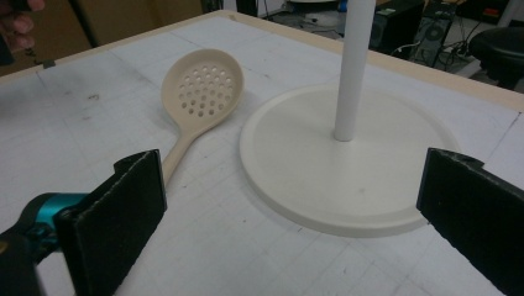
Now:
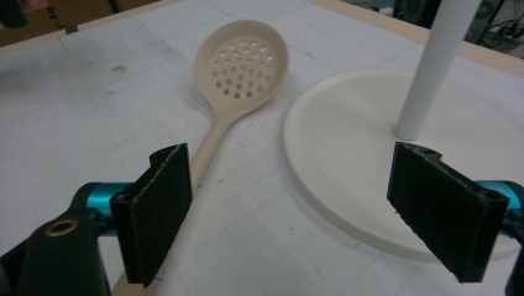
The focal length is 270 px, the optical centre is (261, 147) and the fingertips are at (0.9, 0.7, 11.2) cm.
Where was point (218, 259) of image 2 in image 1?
[180, 251]
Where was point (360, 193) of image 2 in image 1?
[303, 186]
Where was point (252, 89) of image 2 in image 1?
[214, 107]
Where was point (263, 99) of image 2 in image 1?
[223, 115]
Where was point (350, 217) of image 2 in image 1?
[293, 206]
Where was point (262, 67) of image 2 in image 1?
[222, 88]
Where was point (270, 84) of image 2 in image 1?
[229, 102]
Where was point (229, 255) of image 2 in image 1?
[190, 247]
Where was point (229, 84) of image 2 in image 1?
[193, 104]
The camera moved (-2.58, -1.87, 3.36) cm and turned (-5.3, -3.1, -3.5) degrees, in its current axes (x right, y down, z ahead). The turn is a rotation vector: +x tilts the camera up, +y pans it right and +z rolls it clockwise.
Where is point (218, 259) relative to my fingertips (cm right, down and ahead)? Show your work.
Match in image 1: (180, 251)
Lens distortion: small
With the camera's turn undone = (180, 251) rotated by (5.3, 3.1, 3.5) degrees = (193, 218)
Shift in y = 218 − 259 = -41 px
Pixels from centre = 218 − 147 = 71 px
Depth = (focal length × move down − pixels from centre × move ahead) / shift = (270 × (-1.87) − 71 × 3.36) / (-41) = (-504.9 − 238.56) / (-41) = -743.46 / (-41) = 18.1 cm
Right of the camera = (x − centre x) × depth / focal length = (218 − 261) × 18.1 / 270 = -2.9 cm
Down from the camera = (y − centre y) × depth / focal length = (259 − 147) × 18.1 / 270 = 7.5 cm
Offset = (right, down, depth) − fingertips = (-2.9, 7.5, 18.1) − (0.9, 0.7, 11.2) = (-3.8, 6.8, 6.9) cm
Would the fingertips close on that exact spot? no
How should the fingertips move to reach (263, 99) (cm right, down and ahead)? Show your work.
Match in image 1: (223, 115)
Lens distortion: small
With the camera's turn undone = (223, 115) rotated by (5.3, 3.1, 3.5) degrees = (240, 88)
Shift in x = 240 − 263 = -23 px
Pixels from centre = 240 − 261 = -21 px
Depth = (focal length × move right − pixels from centre × move ahead) / shift = (270 × (-2.58) − (-21) × 3.36) / (-23) = (-696.6 − (-70.56)) / (-23) = -626.04 / (-23) = 27.2 cm
Right of the camera = (x − centre x) × depth / focal length = (263 − 261) × 27.2 / 270 = 0.2 cm
Down from the camera = (y − centre y) × depth / focal length = (99 − 147) × 27.2 / 270 = -4.8 cm
Offset = (right, down, depth) − fingertips = (0.2, -4.8, 27.2) − (0.9, 0.7, 11.2) = (-0.7, -5.5, 16.0) cm
Would the fingertips close on that exact spot? no
